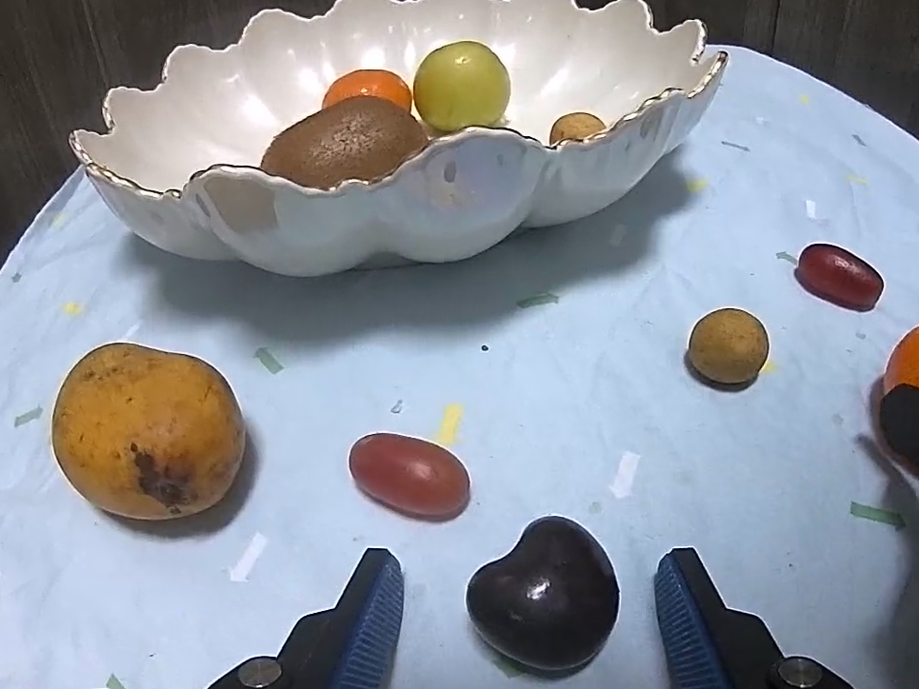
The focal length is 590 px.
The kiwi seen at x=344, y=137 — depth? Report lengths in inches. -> About 6.6 in.
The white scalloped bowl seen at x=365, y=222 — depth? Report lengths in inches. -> About 5.8 in.
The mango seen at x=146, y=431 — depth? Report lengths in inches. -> About 4.4 in.
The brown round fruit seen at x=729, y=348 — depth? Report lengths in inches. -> About 6.0 in.
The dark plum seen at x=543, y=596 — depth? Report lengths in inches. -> About 4.0 in.
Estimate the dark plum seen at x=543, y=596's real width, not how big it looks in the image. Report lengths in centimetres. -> 2.8 cm
